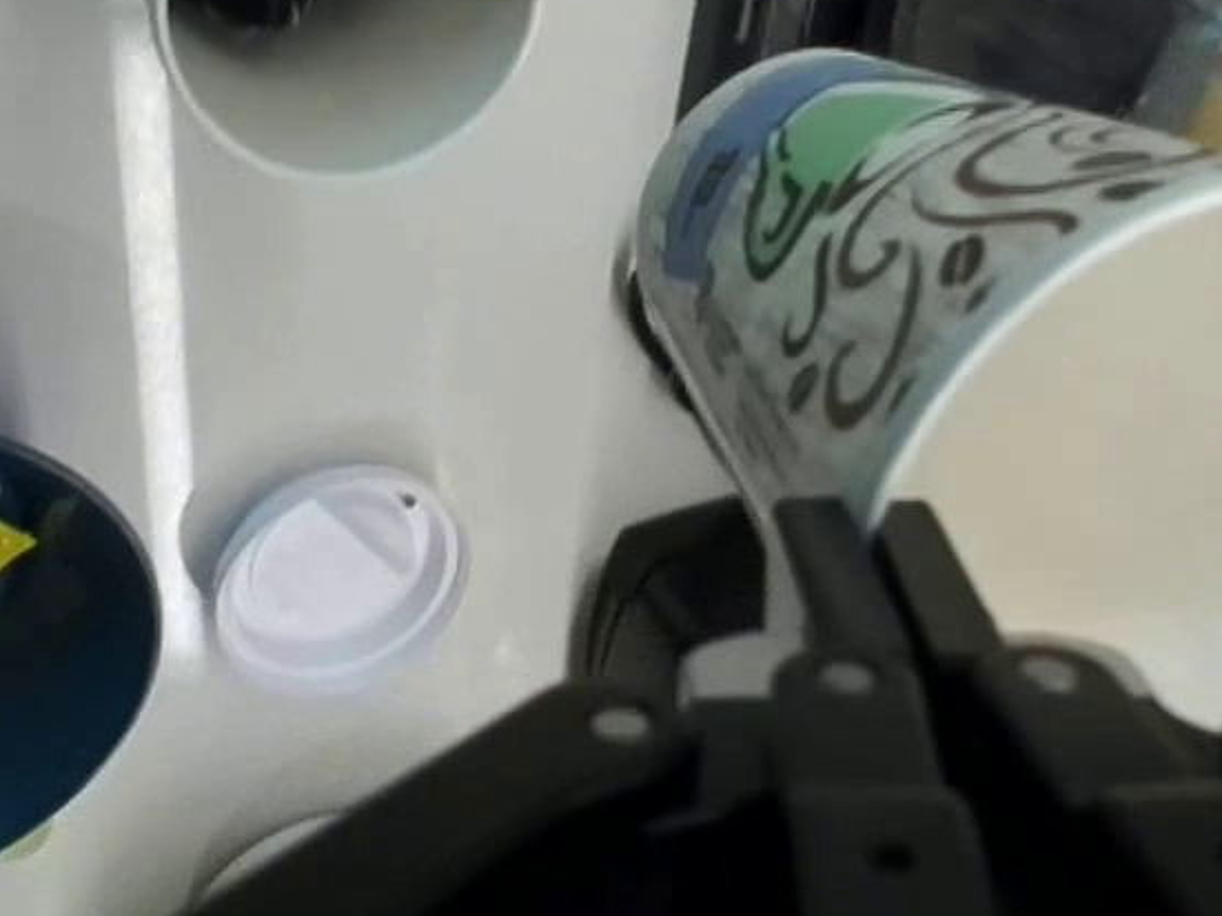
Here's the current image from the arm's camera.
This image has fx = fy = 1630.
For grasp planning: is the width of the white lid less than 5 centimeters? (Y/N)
N.
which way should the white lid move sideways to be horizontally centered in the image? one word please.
Right.
